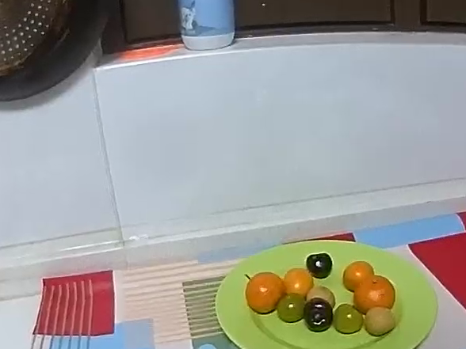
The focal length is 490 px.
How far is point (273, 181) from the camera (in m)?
0.56
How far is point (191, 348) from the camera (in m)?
0.45
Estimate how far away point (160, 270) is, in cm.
54.7
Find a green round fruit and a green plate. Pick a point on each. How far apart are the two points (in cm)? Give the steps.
Green round fruit: at (347, 317), depth ≈ 44.1 cm
Green plate: at (290, 346), depth ≈ 42.9 cm
Offset in the image plane ≈ 5.9 cm
Depth offset = 44.1 - 42.9 = 1.2 cm
Straight-line distance = sqrt(offset in the image plane^2 + depth offset^2) = sqrt(5.9^2 + 1.2^2) = 6.0 cm
